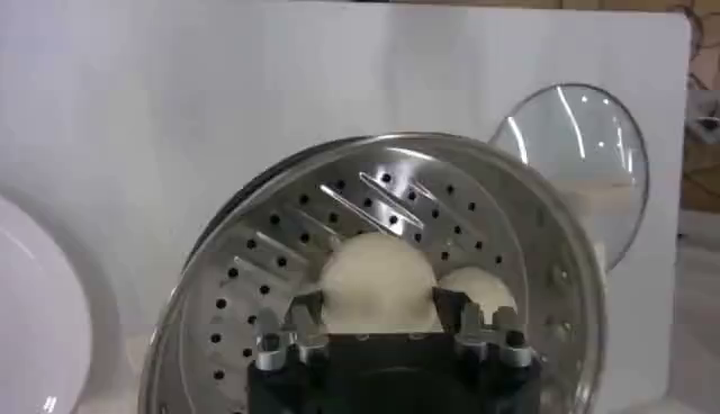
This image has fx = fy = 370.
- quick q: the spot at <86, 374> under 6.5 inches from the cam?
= No.
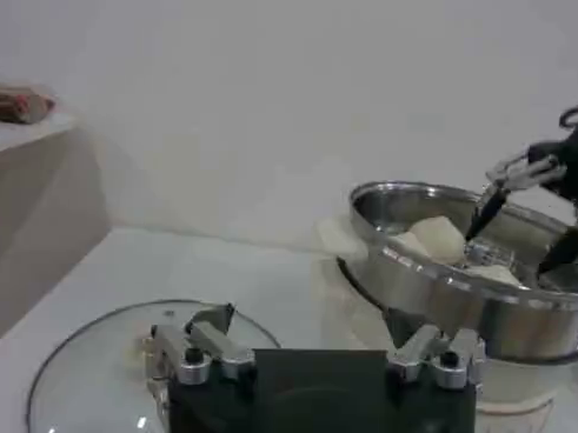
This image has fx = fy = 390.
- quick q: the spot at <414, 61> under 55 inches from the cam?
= Yes.
